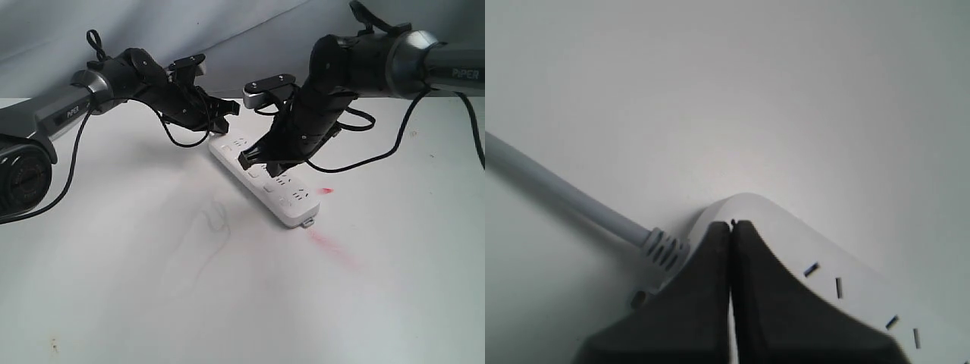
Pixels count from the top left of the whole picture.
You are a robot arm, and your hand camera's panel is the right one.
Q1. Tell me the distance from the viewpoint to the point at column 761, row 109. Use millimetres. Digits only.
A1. 193

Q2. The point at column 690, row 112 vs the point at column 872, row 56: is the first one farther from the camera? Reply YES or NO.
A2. NO

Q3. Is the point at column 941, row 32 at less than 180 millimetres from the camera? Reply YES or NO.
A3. NO

